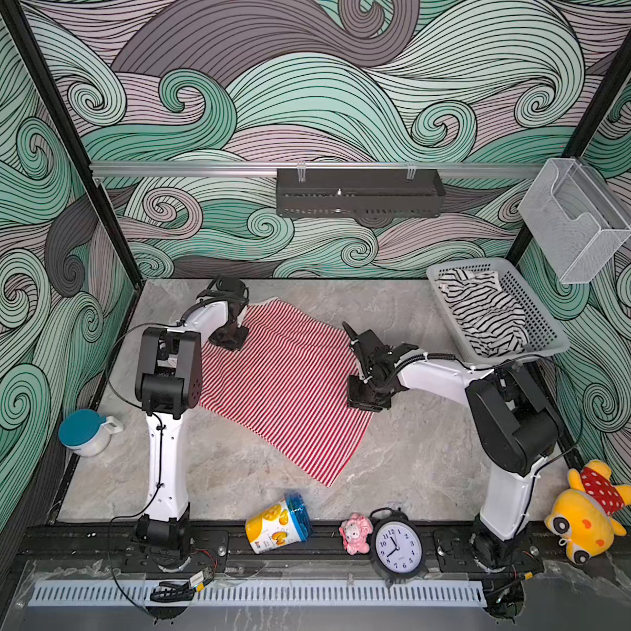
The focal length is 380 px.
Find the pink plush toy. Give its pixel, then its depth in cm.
(355, 532), 73.4 cm
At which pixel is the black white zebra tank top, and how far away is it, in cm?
(492, 320), 107.8 cm
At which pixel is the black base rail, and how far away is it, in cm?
(93, 548), 76.4 cm
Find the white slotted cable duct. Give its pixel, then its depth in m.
(120, 593), 0.704 m
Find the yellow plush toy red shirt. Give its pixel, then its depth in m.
(583, 518), 0.718 m
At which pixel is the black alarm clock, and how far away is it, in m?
(398, 548), 0.731 m
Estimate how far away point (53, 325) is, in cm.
87.1
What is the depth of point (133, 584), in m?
0.717
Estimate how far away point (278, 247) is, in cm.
118.4
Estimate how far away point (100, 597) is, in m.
0.704
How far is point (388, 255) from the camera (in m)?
1.207
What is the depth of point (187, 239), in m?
1.146
